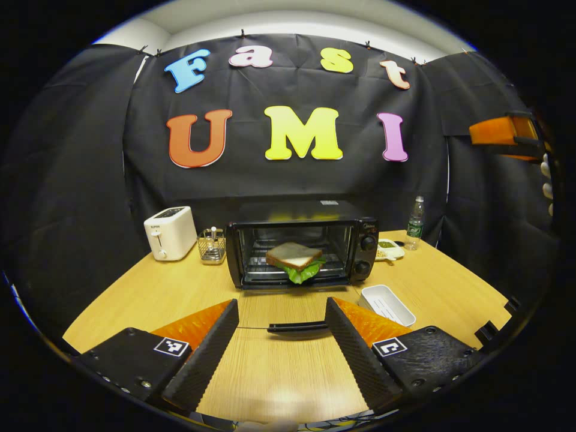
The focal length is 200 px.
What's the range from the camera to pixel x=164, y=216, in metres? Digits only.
0.536
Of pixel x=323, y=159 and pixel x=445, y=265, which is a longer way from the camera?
pixel x=323, y=159
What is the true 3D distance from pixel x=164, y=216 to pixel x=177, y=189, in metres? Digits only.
0.236
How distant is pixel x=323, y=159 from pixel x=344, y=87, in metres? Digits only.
0.454
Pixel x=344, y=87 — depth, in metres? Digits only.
0.688
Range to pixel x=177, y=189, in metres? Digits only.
0.718
